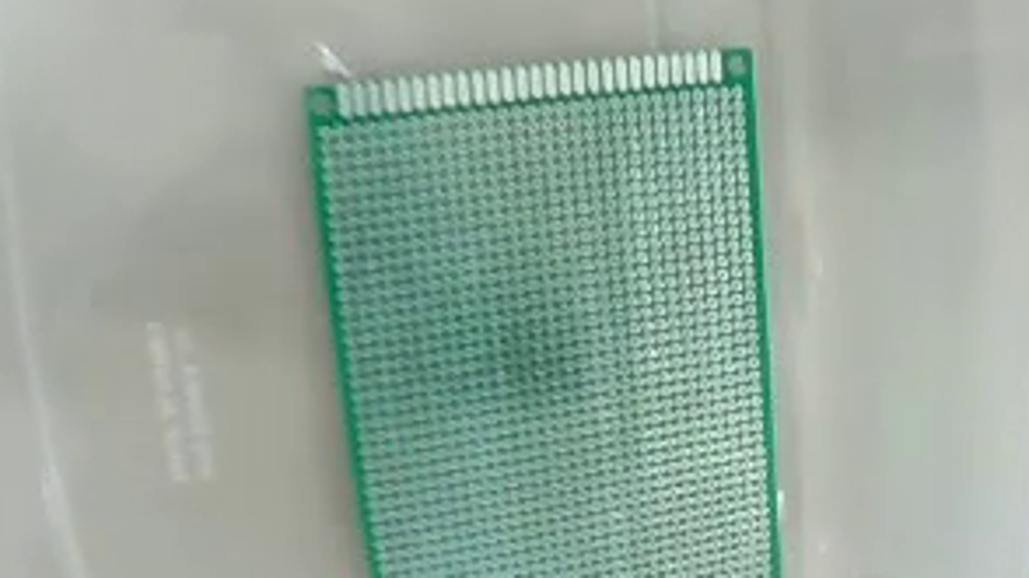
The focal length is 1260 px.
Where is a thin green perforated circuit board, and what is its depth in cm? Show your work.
Position in the image: (544, 250)
Opposite edges: (345, 397), (767, 362)
Span in pixels = √((767 − 345)² + (397 − 362)²) = 423 px
Physical span ≈ 7.8 cm
Distance from the camera = focal length × physical span ÷ span in pixels = 1260 × 7.8 ÷ 423 = 23.2 cm
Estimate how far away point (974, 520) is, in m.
0.265
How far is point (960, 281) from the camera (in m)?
0.251
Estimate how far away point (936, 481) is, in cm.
25.9
